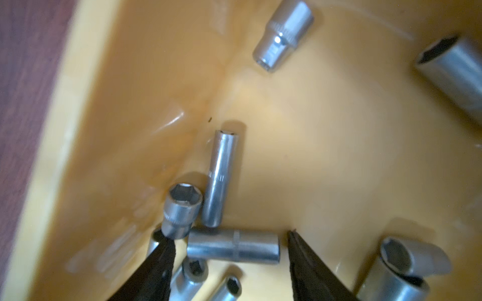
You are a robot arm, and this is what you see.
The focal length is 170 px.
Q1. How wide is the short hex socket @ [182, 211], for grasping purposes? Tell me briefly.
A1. The short hex socket @ [182, 211]: about 1.7 cm.

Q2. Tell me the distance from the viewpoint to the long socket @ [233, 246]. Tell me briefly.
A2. About 8.8 cm from the camera.

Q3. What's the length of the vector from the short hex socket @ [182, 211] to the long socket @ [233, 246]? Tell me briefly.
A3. I get 3.2 cm.

